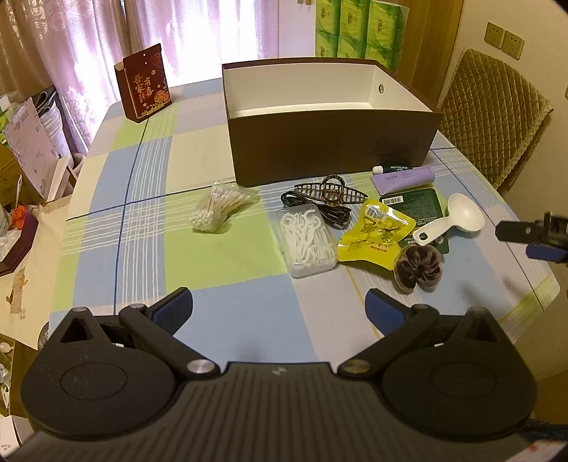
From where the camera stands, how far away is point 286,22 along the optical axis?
3.580 ft

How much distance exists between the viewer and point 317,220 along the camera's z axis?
323 mm

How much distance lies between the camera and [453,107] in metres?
0.796

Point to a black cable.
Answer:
[323, 209]

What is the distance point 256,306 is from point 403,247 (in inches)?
7.10

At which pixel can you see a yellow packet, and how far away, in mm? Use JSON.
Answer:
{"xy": [376, 236], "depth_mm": 308}

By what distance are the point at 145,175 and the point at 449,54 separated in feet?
3.853

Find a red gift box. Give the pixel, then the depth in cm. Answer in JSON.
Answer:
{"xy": [143, 83], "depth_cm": 46.8}

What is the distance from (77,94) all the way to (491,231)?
1909 mm

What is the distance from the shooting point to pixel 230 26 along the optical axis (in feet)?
3.808

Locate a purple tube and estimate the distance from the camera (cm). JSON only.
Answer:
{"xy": [403, 175], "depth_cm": 38.8}

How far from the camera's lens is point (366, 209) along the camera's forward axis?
350 mm

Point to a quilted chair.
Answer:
(497, 117)

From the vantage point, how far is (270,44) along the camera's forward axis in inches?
51.17

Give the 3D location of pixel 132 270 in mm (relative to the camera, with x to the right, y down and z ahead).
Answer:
(-191, 57, 304)

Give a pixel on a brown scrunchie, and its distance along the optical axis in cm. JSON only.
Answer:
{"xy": [419, 268], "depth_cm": 27.1}

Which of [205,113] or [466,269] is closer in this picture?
[466,269]

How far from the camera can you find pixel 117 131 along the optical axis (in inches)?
20.07

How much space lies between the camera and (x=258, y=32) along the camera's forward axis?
1.223 m

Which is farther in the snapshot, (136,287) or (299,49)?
(299,49)

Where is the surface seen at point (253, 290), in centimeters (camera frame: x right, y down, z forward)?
(-2.9, 7.2, 29.3)

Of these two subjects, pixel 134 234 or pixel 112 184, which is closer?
pixel 134 234

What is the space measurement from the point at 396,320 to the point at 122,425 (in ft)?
0.345
